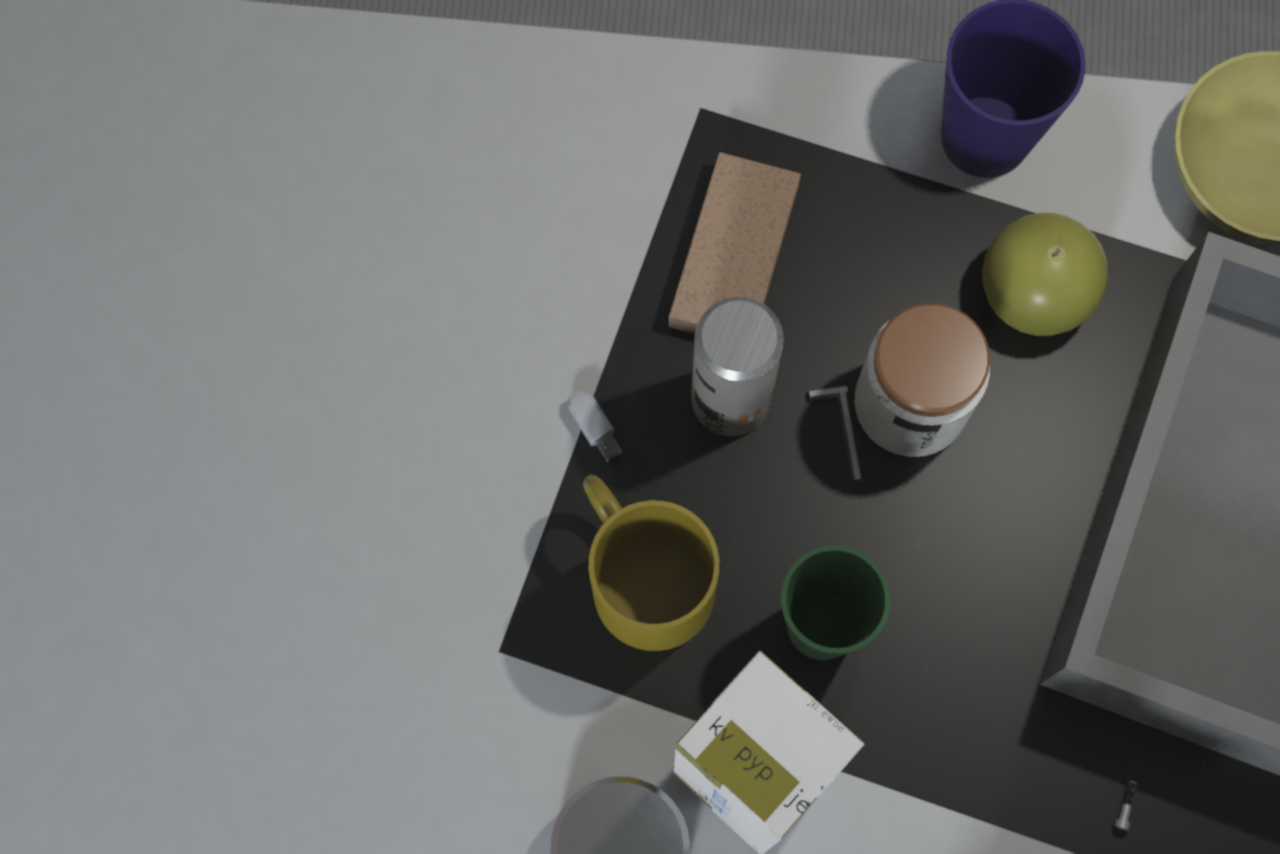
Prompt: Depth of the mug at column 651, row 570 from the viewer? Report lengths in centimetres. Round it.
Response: 118 cm

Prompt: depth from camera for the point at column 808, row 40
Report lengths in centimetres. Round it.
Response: 227 cm

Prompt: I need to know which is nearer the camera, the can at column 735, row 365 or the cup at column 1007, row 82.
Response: the can

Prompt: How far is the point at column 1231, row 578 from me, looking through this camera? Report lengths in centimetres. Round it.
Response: 118 cm

